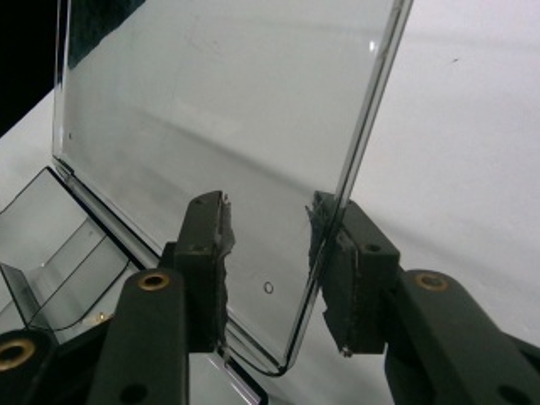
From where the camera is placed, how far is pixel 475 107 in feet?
0.569

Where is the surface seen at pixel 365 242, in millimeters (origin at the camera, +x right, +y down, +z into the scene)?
(19, 8, 76)

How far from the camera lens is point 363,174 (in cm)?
17.5

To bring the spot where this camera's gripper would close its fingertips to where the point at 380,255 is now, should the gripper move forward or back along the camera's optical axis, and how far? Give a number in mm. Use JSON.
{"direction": "back", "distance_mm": 40}

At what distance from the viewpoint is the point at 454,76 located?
7.35 inches

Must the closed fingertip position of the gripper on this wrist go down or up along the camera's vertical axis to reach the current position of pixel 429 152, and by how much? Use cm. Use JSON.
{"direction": "up", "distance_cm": 2.9}

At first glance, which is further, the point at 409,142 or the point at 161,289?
the point at 409,142

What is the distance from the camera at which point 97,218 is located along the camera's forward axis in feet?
0.525

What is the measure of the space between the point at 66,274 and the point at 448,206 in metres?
0.204

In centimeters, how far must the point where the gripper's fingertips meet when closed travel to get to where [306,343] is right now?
5.8

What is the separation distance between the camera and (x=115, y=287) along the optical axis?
7.35 inches

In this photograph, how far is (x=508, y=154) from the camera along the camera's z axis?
0.156 metres

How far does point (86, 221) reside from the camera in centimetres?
22.7

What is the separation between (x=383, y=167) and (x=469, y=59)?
74 millimetres

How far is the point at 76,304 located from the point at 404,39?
9.16 inches

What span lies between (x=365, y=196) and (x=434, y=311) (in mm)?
108

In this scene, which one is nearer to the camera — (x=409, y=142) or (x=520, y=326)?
(x=520, y=326)

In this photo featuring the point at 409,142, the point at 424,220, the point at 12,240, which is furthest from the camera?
the point at 12,240

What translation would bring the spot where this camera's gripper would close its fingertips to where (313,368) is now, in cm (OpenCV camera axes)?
(1.7, 5.5, 2.4)

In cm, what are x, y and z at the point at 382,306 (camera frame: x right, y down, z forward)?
(2.2, 2.1, 7.5)

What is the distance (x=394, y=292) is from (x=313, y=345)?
7.8cm

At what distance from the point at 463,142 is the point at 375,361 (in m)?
0.100

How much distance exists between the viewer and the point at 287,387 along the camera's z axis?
13.6 cm

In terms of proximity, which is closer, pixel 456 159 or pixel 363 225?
pixel 363 225

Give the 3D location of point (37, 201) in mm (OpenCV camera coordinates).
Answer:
(-133, 0, 199)

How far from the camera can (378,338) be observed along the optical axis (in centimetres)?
7.7

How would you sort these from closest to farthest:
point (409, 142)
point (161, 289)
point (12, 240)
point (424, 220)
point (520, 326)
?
point (161, 289), point (520, 326), point (424, 220), point (409, 142), point (12, 240)
